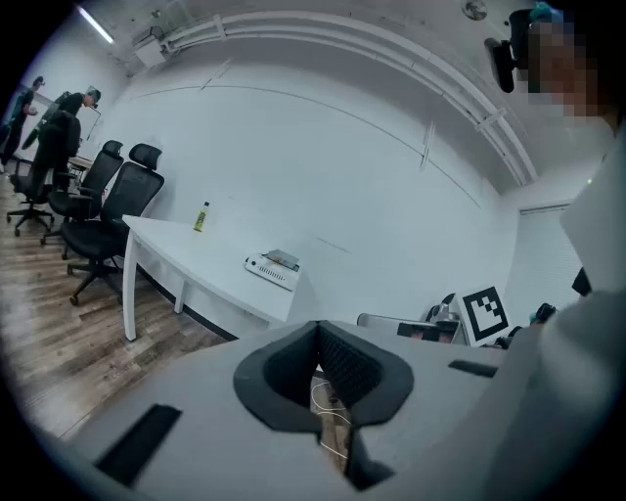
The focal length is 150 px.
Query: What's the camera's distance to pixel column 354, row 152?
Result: Maybe 988 millimeters.
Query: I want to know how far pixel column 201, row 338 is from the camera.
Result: It's about 901 millimeters away.
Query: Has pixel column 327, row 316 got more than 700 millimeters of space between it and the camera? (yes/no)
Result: yes
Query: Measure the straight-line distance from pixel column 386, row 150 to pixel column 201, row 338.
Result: Around 2114 millimeters.
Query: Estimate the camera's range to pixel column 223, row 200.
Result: I'd estimate 983 millimeters.
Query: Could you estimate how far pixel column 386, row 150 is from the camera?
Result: Close to 991 millimeters.
